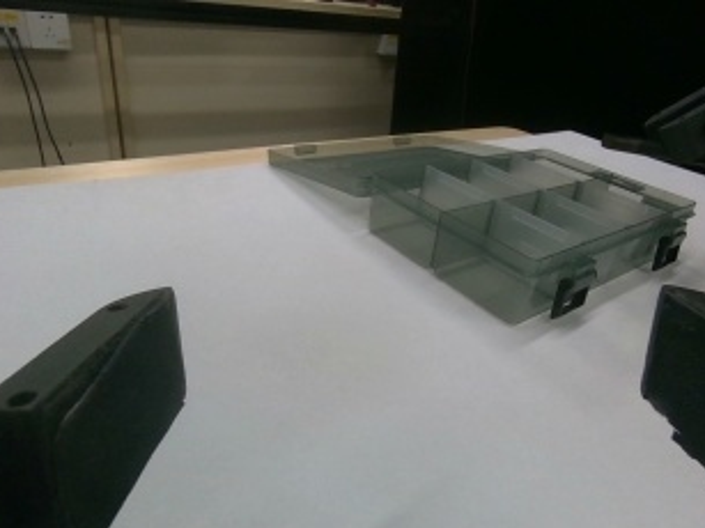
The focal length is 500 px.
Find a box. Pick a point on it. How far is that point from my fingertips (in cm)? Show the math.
Where the fingertips would meet: pixel (403, 308), depth: about 11.4 cm
Box: pixel (471, 246), depth: about 26.3 cm
Forward = object depth - fingertip depth = 26.3 - 11.4 = 14.9 cm
Right of the fingertips: about 4.9 cm
Down from the fingertips: about -2.3 cm
Straight-line distance = sqrt(forward^2 + right^2 + down^2) = sqrt(14.9^2 + 4.9^2 + (-2.3)^2) = 15.9 cm
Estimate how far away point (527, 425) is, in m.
0.20
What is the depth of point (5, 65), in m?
1.15
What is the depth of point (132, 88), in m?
1.36
